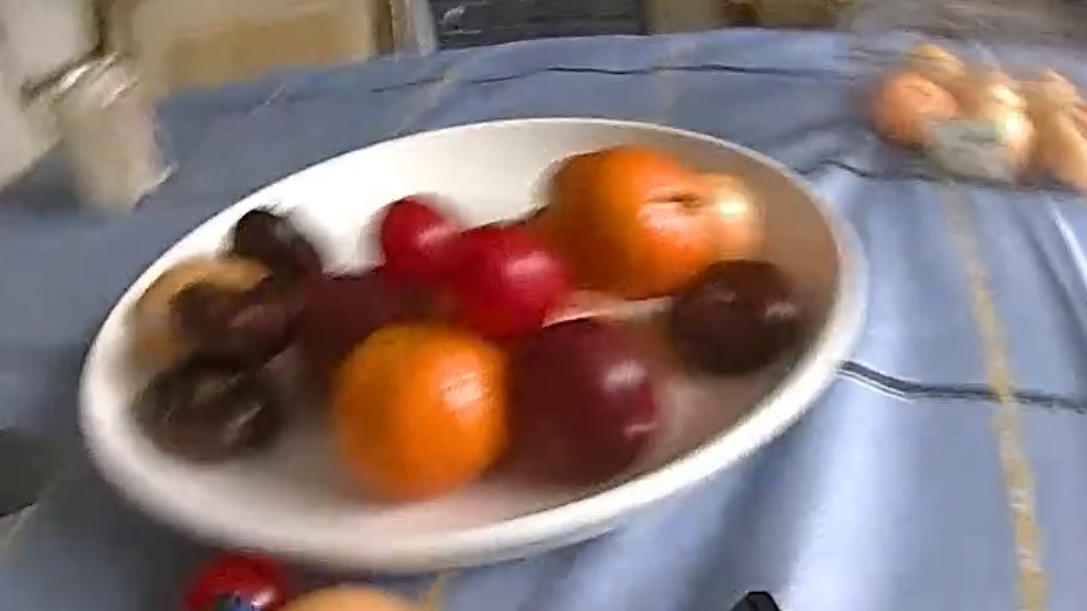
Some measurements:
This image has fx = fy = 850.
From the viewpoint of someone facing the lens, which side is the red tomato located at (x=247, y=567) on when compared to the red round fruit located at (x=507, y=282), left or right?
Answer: Right
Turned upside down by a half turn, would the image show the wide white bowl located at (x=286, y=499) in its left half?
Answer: No
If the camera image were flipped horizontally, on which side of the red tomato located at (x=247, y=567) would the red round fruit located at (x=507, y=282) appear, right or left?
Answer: Left
